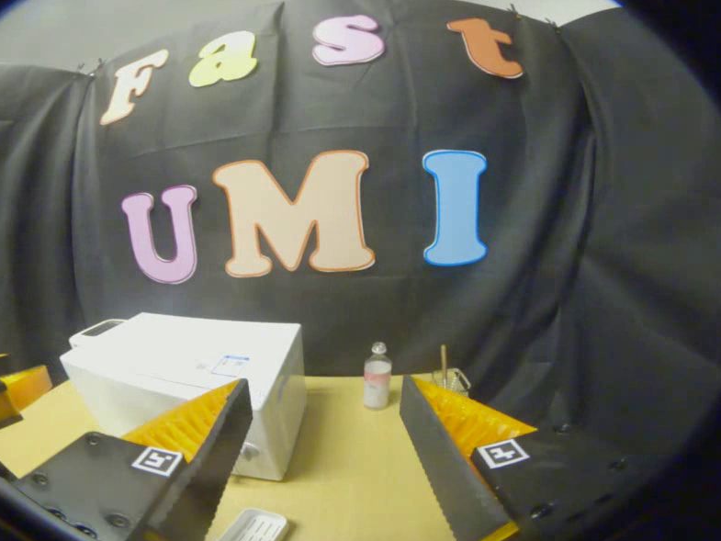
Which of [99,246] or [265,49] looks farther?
[99,246]

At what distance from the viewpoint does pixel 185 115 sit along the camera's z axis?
565 millimetres

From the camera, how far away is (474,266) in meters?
0.696

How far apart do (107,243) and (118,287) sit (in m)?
0.163

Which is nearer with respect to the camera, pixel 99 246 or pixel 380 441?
pixel 380 441

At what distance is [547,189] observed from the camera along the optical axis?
0.625m

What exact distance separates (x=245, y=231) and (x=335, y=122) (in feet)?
1.175

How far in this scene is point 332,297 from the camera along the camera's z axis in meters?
0.706

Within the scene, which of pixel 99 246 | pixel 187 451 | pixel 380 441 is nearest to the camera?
pixel 187 451

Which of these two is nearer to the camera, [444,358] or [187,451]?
[187,451]

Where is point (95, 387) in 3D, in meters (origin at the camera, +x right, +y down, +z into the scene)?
(-0.451, 0.242, 0.316)

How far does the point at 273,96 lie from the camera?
56.9cm

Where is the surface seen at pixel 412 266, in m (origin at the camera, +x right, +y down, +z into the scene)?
(0.125, -0.009, 0.692)

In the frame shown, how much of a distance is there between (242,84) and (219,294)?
2.061 ft

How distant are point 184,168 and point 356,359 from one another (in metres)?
0.727

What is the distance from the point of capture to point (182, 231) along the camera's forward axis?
654 millimetres

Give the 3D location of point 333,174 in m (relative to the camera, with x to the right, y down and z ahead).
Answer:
(-0.054, -0.242, 0.621)

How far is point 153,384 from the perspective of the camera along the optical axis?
32.2 centimetres

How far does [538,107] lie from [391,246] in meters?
0.623

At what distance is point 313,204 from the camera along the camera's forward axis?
640mm

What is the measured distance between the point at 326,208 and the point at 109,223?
666mm

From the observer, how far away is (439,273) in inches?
27.49

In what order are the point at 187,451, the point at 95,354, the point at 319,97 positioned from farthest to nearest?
the point at 319,97
the point at 95,354
the point at 187,451
